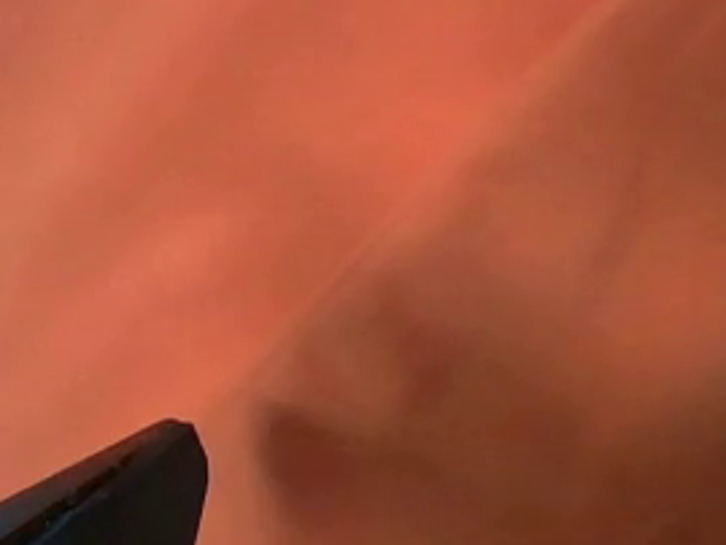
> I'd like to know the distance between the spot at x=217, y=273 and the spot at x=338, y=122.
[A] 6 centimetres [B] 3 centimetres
B
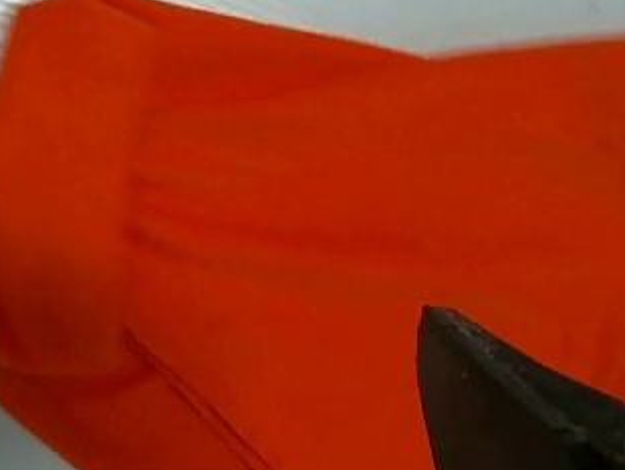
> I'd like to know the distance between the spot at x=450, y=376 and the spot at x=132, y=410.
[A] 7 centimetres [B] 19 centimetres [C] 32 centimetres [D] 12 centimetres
B
